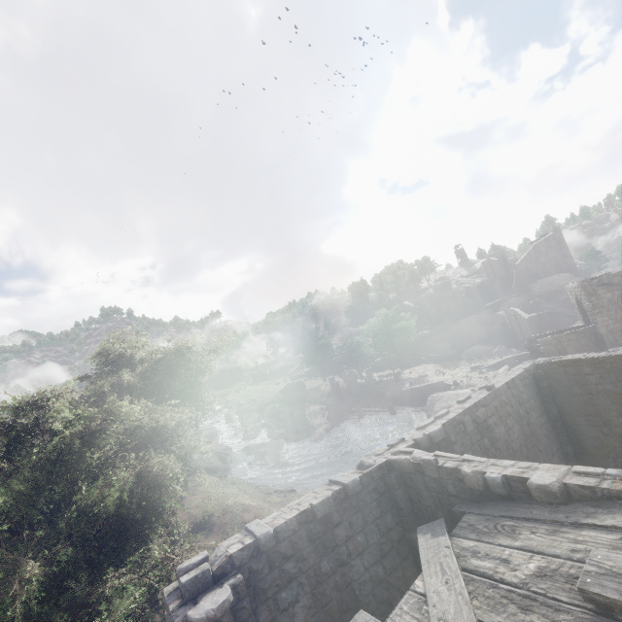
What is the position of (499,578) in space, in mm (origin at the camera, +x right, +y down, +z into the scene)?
(2938, 4184, 4859)

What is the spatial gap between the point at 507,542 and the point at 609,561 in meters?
1.73

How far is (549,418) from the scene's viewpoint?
13.6 meters

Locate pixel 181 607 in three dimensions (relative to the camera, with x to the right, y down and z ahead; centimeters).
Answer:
(-235, 538, 564)

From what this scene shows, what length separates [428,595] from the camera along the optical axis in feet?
16.6

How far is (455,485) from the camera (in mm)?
7277

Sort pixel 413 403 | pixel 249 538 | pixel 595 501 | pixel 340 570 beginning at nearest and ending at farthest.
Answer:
pixel 595 501
pixel 249 538
pixel 340 570
pixel 413 403

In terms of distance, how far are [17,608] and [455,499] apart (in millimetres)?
9105

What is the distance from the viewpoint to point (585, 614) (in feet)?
12.4

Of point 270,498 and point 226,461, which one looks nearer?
point 270,498

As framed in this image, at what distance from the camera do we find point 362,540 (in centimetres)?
779

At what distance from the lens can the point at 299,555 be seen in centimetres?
697

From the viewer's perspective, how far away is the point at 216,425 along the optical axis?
67.8 meters

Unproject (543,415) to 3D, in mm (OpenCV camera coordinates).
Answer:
(10057, 4514, 13438)

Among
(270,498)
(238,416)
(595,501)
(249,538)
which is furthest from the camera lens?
(238,416)

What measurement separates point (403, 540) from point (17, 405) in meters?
11.3

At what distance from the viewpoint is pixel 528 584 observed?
14.8ft

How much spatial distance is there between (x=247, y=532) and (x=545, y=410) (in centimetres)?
1345

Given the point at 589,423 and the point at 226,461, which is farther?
the point at 226,461

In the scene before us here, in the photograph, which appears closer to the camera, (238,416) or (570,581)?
(570,581)

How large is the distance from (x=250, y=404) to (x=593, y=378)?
63272 millimetres

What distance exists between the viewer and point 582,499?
5.28 m

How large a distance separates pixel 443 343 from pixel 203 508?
58470mm
